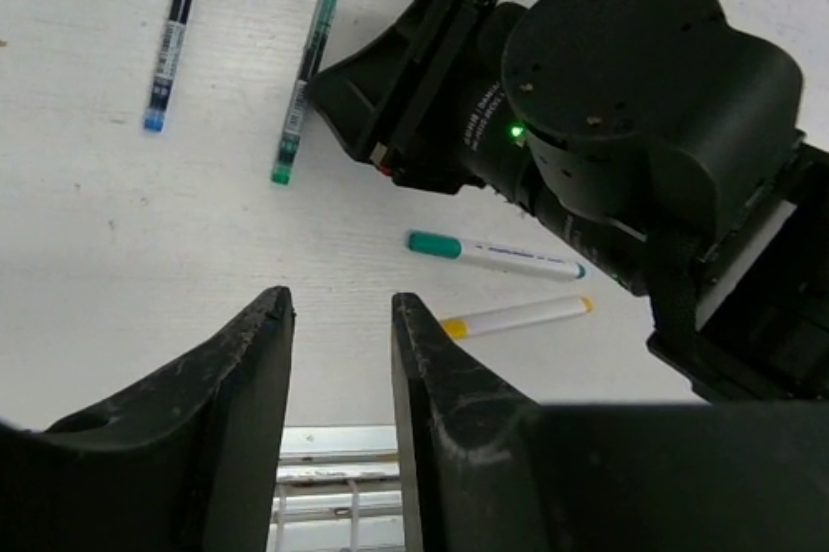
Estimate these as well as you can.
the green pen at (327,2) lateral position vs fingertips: left by 1.7 cm
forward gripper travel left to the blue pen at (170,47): 21.3 cm
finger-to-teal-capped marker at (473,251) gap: 26.5 cm
